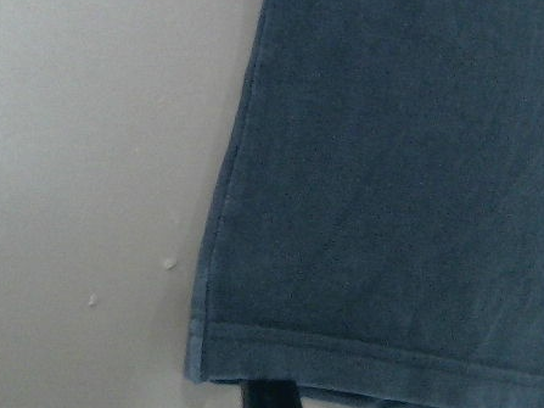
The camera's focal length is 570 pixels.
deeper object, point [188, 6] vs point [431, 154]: Point [431, 154]
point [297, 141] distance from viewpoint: 8.5 inches
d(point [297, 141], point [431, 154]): 2.6 inches
